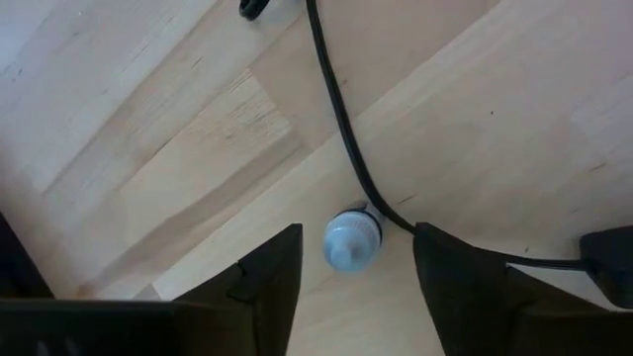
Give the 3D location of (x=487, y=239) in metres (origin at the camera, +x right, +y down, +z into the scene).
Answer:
(0.062, 0.022, 0.118)

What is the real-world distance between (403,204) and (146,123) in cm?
11.9

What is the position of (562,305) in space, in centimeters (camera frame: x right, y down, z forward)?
(4.3, 2.2, 5.7)

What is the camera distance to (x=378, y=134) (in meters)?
0.125

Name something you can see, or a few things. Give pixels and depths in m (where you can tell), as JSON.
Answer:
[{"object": "black cord", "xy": [336, 110]}, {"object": "upright food coloring bottle", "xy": [351, 239], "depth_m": 0.096}]

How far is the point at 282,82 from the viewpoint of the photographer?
13.1cm

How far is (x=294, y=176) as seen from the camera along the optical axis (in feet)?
0.429

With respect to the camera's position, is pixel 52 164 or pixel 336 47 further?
pixel 52 164

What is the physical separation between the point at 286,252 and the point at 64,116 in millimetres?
147

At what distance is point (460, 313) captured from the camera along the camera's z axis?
6.2 centimetres

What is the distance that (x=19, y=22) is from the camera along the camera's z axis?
0.160 meters

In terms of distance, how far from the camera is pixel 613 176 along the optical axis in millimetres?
108

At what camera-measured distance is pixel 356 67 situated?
0.125m

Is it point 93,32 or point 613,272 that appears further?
point 93,32

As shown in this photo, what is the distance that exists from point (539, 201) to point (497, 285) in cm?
6.8

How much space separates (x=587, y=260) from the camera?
10.6cm

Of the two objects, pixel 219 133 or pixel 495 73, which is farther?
pixel 219 133
